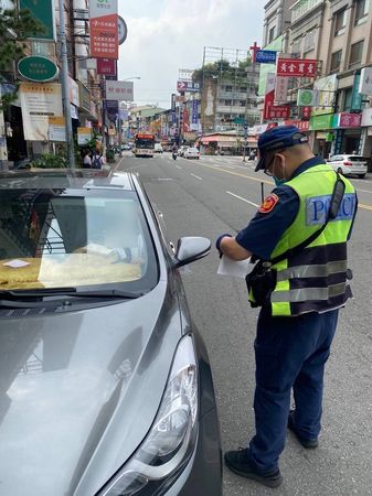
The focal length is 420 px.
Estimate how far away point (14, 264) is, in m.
2.416
